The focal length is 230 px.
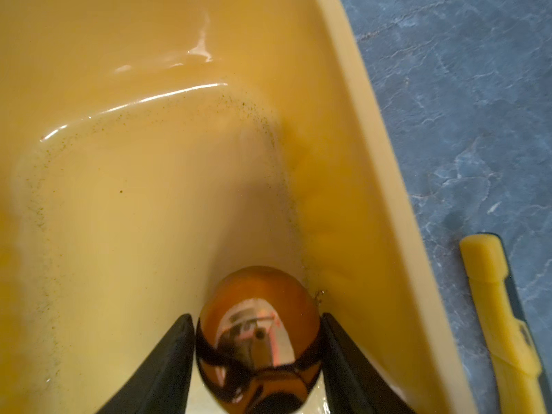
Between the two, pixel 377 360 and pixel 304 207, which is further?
pixel 304 207

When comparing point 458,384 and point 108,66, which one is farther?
point 108,66

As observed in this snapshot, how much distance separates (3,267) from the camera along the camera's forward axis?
0.097m

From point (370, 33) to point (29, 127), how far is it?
18.4cm

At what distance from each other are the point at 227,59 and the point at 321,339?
4.69 inches

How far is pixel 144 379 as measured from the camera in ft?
0.181

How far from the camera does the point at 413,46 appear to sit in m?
0.131

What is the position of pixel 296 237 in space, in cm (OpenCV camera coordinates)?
(0.9, 1.3, 11.2)

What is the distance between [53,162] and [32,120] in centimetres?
2.0

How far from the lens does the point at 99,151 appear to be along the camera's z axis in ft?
0.371

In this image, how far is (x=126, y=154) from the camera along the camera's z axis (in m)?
0.114

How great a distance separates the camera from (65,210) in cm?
11.0

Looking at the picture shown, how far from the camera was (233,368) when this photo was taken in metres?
0.070

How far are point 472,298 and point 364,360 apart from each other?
0.083m

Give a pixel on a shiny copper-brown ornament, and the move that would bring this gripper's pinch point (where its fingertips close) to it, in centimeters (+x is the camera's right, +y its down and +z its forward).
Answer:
[257, 337], offset (-0.3, -1.2, -2.5)

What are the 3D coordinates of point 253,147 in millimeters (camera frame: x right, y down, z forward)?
(-12, -29, 117)

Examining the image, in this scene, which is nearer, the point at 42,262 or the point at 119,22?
the point at 119,22

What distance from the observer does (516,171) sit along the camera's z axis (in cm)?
12.7
